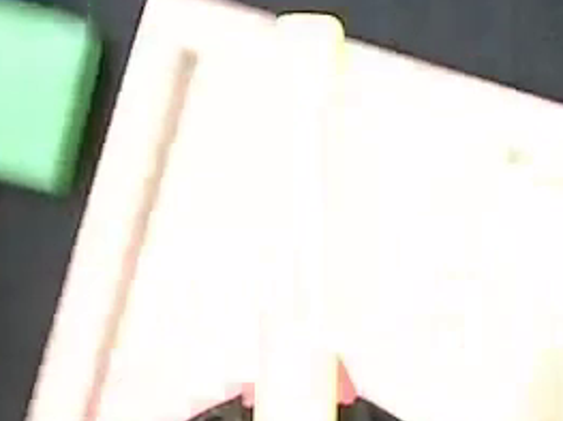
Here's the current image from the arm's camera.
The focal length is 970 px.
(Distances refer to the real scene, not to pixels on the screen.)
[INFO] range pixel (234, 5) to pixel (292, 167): 4.5 in.
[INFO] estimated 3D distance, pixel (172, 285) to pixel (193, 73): 1.9 in.
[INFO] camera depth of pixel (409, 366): 8.4 in.
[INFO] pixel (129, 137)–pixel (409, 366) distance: 3.3 in.
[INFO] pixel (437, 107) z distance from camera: 8.5 in.
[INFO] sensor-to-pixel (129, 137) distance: 9.0 in.
